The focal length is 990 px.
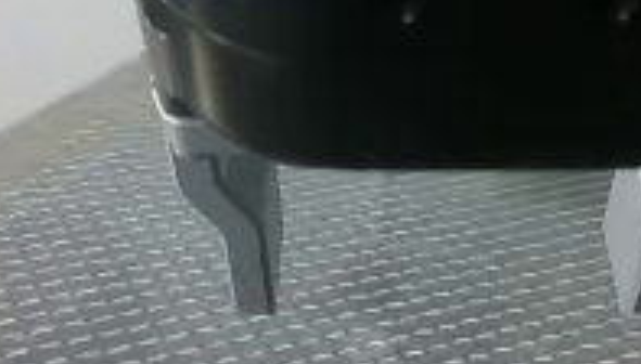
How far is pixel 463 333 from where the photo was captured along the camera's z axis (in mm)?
489

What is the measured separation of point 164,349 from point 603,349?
215 mm

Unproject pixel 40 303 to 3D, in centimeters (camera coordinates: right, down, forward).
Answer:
(-14.0, 6.1, 50.0)

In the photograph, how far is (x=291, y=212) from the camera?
23.87 inches

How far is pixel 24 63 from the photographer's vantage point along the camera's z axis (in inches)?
60.59

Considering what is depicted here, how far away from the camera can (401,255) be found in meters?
0.563

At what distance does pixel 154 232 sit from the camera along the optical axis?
0.575 m

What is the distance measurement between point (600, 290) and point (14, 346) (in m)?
0.304

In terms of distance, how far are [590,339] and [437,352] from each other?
0.081 metres

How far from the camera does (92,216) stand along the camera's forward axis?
589 mm

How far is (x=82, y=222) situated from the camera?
58.3cm

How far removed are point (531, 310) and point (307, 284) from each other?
0.394 ft

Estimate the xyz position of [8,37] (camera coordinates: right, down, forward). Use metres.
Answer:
(-0.465, -0.214, 1.529)

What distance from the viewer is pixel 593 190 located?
65.6cm

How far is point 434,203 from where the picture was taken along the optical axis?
0.629 m

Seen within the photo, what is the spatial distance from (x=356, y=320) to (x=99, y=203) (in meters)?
0.196

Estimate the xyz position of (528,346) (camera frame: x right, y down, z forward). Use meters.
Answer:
(0.103, 0.081, 0.480)

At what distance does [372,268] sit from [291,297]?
57 mm
